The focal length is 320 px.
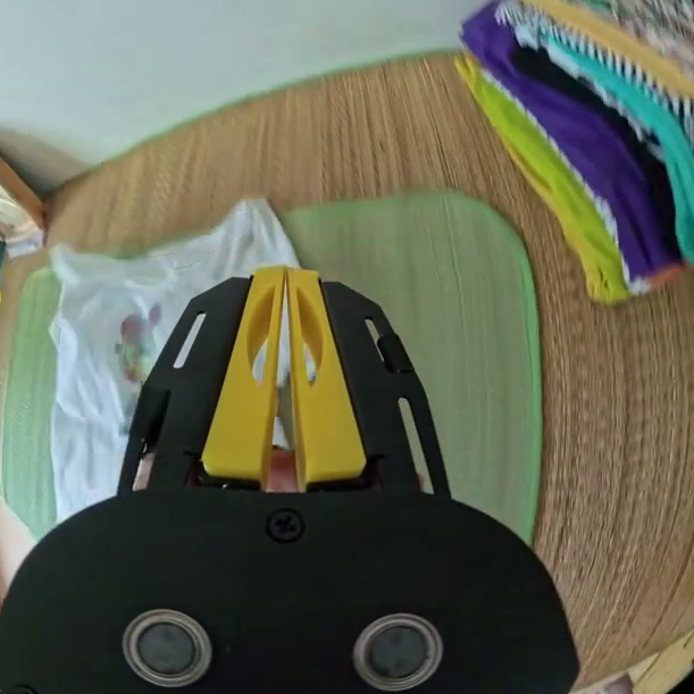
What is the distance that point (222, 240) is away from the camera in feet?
1.298

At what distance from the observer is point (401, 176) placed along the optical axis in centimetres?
35.3

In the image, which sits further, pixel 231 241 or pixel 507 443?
pixel 231 241

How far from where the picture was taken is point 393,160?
358 millimetres

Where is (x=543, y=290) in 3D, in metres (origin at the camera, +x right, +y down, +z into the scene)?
(0.206, -0.048, 0.301)

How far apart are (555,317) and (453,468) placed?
0.177 metres

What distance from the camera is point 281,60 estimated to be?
0.360 m

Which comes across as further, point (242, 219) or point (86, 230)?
point (86, 230)

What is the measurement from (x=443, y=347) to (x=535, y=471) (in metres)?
0.157

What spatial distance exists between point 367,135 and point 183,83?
13.71 inches

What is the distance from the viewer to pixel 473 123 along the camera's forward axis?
0.336m

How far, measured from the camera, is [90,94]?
0.327 m

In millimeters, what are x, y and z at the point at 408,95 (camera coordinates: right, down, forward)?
(106, -345, 361)

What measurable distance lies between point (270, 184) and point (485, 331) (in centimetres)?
33.3

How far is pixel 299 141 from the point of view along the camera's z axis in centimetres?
39.2

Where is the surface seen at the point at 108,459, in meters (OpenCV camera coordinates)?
(-0.362, 0.201, 0.405)

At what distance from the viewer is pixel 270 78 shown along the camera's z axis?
0.395 metres

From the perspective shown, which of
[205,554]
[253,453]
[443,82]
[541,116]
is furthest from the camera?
[443,82]

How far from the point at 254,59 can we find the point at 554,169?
0.462 m

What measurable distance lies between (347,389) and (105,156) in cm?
83.2

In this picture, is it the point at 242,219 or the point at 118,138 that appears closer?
the point at 242,219

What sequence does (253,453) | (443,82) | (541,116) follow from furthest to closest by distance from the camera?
(443,82)
(541,116)
(253,453)

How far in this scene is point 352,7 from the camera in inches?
10.81
